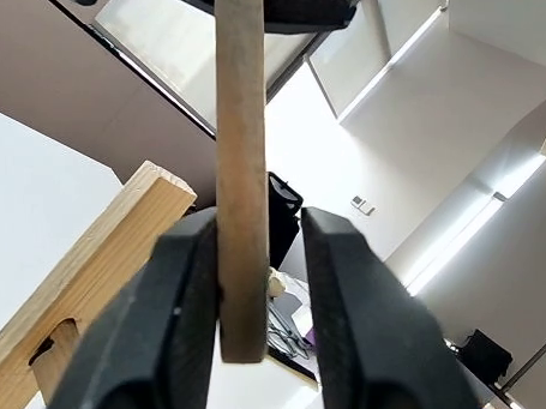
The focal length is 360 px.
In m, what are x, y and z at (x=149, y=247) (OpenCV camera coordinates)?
(-0.072, 0.025, 0.212)

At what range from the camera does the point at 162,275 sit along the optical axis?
7.1cm

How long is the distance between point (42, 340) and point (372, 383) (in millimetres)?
189

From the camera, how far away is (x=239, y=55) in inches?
3.86

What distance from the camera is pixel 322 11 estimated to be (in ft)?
0.428

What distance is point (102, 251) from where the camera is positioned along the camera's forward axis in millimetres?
189

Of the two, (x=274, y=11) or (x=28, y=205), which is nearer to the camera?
(x=274, y=11)

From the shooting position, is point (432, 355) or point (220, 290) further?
point (220, 290)

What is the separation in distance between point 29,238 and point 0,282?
0.328 ft

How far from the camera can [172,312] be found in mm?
63

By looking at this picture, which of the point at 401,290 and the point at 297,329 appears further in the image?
the point at 297,329

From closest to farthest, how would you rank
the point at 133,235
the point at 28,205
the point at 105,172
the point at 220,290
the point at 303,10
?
the point at 220,290, the point at 303,10, the point at 133,235, the point at 28,205, the point at 105,172

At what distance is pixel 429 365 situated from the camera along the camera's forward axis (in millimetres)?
57

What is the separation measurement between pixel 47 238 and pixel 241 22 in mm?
488

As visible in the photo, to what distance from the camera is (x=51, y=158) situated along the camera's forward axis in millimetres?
682

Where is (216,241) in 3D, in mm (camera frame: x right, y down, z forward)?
(-15, 10, 94)

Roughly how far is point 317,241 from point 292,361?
766mm

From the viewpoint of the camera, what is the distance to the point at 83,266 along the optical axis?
0.609 ft

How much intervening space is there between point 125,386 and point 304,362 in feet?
2.787

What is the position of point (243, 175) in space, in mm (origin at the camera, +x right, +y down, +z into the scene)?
(-8, -8, 95)

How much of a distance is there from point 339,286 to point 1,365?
0.615 feet

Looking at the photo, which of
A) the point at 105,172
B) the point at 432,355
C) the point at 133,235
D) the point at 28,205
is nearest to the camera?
the point at 432,355

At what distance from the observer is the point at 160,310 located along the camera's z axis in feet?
0.207
